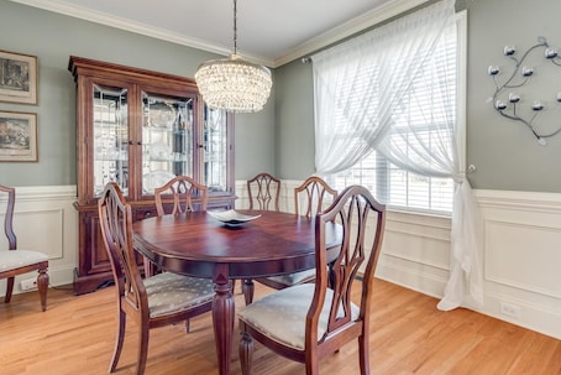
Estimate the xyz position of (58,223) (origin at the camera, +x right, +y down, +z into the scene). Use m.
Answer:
(-2.00, 0.31, 3.11)

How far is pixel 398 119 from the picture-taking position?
9.08ft

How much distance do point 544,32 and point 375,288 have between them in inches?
90.8

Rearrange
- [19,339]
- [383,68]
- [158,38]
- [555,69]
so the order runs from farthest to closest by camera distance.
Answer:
1. [158,38]
2. [383,68]
3. [19,339]
4. [555,69]

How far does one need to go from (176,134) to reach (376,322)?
2561mm

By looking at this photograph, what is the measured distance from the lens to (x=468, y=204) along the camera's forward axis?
228 cm

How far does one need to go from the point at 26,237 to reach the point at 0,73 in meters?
1.39

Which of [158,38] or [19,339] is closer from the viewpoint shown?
[19,339]

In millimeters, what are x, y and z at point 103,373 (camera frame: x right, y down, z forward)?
(-928, 977, 1834)

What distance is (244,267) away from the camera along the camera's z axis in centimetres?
138

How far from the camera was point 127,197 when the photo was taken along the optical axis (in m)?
3.01

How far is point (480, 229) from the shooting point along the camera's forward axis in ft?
7.51

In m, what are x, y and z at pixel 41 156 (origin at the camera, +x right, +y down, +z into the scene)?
(-2.10, -0.29, 3.01)

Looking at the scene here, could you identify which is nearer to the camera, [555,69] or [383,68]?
[555,69]

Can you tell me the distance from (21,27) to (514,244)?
14.1 ft

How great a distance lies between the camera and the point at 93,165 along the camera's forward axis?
9.45 feet

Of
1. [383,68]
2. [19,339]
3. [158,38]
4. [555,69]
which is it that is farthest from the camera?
[158,38]

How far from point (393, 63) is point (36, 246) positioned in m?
3.57

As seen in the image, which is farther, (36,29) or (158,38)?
(158,38)

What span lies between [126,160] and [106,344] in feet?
5.15

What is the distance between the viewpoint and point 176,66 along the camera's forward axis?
363 centimetres

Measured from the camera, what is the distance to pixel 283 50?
396 centimetres

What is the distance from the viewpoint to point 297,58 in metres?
3.97
